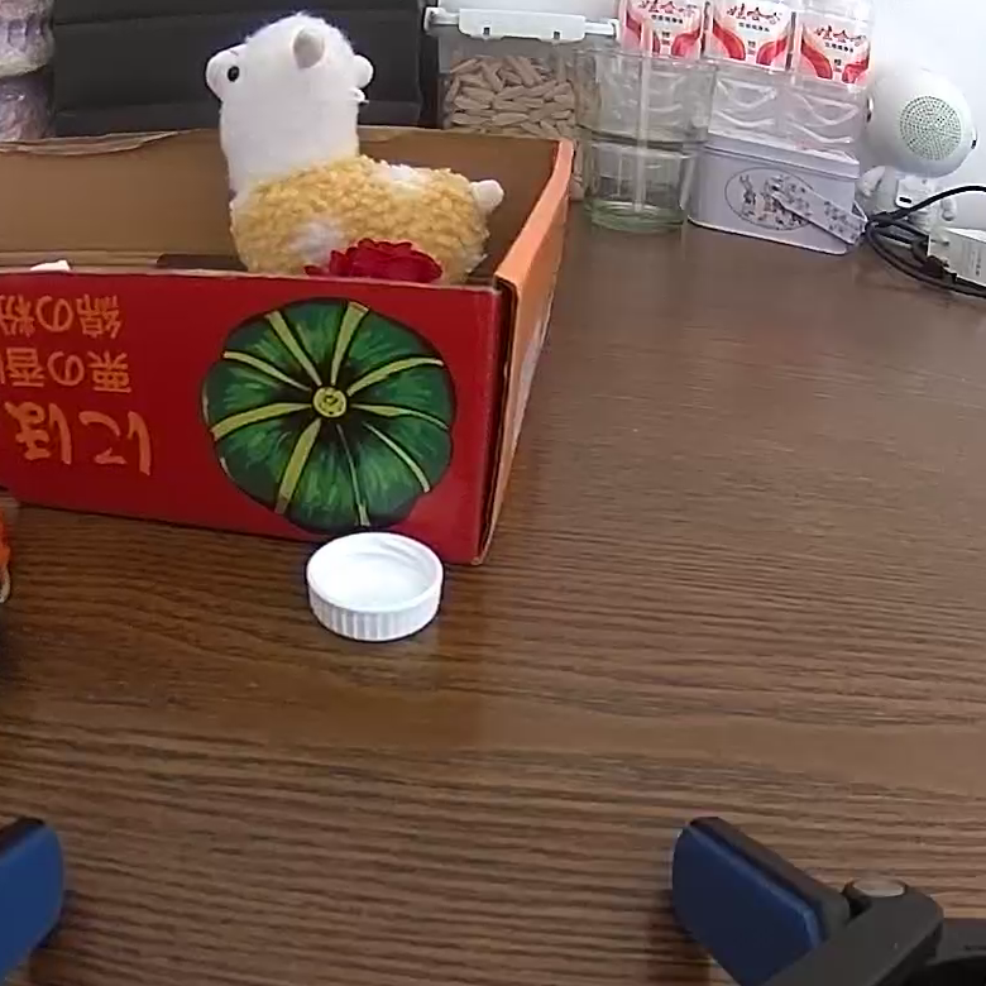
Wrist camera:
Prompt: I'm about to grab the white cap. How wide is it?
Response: Roughly 30 mm

